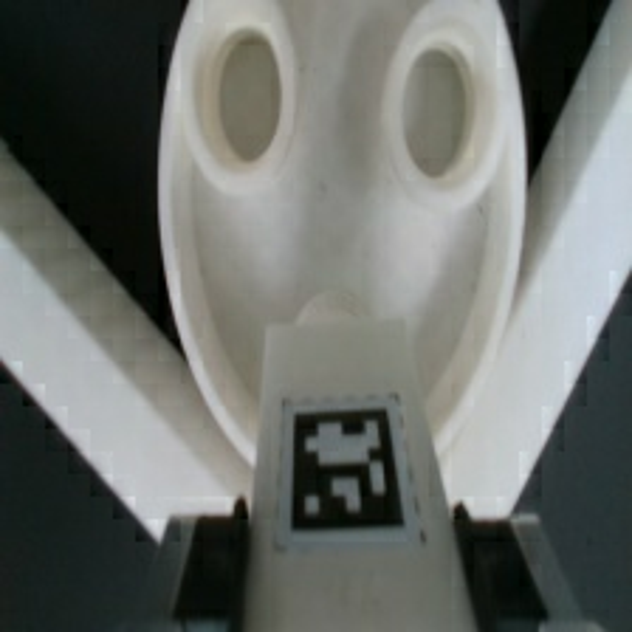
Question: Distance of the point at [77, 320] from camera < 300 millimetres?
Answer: yes

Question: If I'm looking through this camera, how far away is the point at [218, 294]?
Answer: approx. 146 millimetres

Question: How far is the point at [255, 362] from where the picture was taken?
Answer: approx. 149 millimetres

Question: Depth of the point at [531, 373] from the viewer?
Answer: approx. 128 millimetres

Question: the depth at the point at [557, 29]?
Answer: approx. 143 millimetres

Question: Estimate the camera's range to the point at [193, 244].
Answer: approx. 140 millimetres

